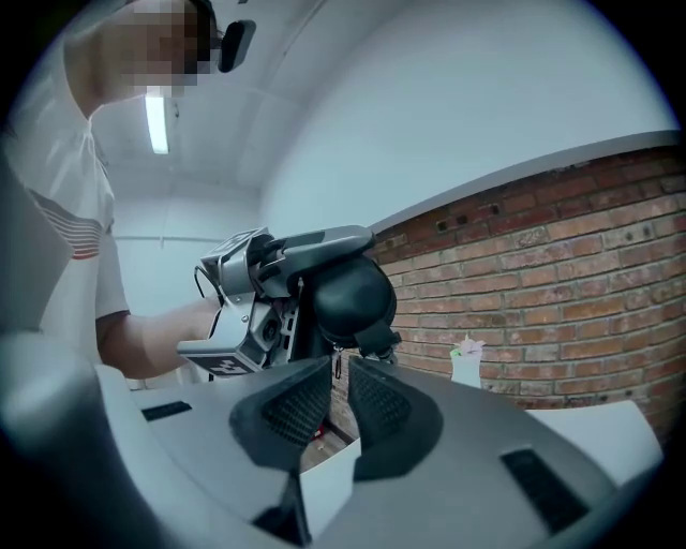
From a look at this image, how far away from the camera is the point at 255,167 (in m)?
1.985

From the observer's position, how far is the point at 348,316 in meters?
0.116

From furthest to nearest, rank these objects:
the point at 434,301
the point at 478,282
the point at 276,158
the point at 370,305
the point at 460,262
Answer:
the point at 276,158 > the point at 434,301 > the point at 460,262 > the point at 478,282 > the point at 370,305

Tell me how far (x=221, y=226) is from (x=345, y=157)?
2.280 metres

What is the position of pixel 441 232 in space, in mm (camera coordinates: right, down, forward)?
(372, -169, 539)

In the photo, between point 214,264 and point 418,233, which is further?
point 418,233

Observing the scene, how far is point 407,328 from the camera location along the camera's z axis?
0.648 meters

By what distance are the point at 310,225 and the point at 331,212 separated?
238 millimetres

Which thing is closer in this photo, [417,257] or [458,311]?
[458,311]

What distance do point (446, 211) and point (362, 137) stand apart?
0.533m

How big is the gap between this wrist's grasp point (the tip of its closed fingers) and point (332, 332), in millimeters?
18

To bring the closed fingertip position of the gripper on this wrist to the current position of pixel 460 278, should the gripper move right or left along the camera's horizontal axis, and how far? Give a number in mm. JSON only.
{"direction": "right", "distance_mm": 420}

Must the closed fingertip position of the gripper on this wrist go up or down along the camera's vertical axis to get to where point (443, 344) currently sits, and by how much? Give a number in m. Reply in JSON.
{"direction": "down", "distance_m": 0.201}

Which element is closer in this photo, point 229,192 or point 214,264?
point 214,264

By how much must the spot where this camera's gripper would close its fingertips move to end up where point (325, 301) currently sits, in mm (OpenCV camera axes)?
(-5, -34, 16)

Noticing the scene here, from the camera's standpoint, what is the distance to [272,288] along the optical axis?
5.64 inches

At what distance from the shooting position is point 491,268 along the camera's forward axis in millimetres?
408

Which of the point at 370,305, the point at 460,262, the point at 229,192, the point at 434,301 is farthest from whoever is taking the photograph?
the point at 229,192

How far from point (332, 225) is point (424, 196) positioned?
0.489 metres

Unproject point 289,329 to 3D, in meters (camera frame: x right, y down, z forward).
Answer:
(-0.051, 0.052, 0.153)

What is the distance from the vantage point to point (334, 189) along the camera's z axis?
31.83 inches

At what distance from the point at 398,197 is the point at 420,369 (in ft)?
2.242

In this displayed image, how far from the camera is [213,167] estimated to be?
1.740 metres

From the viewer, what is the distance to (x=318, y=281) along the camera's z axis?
0.436 feet

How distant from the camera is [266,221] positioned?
1.967 m

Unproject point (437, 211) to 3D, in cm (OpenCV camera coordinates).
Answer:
(36.9, -25.2, 54.3)

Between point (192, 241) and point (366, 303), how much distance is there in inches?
108.33
